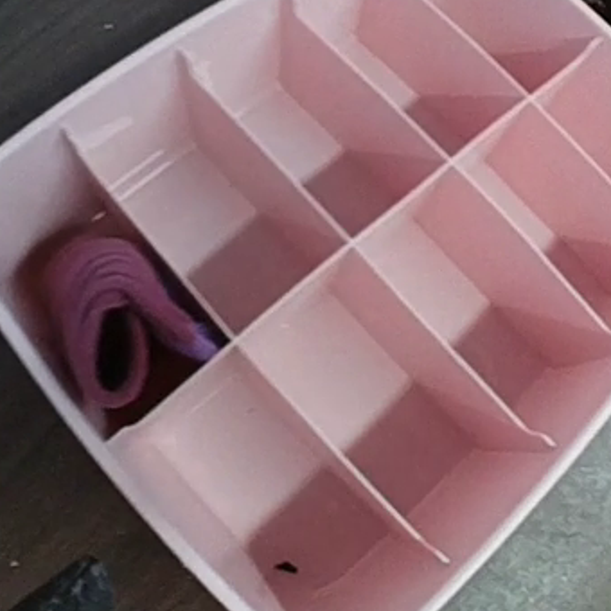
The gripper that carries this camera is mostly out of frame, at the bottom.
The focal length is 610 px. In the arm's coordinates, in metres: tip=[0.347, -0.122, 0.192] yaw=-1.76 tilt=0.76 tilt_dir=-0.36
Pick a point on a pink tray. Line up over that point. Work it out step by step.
Pink tray: at (444, 212)
Spot straight below the gripper: (308, 528)
Gap right in the picture ~ 0.059 m
Gap up in the picture ~ 0.147 m
Picture right, in the arm's axes = (cos(yaw), sin(yaw)) = (cos(-1.76), sin(-1.76)) = (-0.188, -0.982)
Picture up, in the arm's axes = (-sin(yaw), cos(yaw)) = (0.982, -0.188)
Move = gap right * picture right + gap up * picture up = 0.059 * (-0.188, -0.982) + 0.147 * (0.982, -0.188) = (0.133, -0.086) m
New position = tip + move = (0.347, -0.122) + (0.133, -0.086) = (0.480, -0.208) m
Distance to move = sqrt(0.133**2 + (-0.086)**2) = 0.158 m
Already lined up (within 0.02 m)? 0.158 >= 0.02, so no
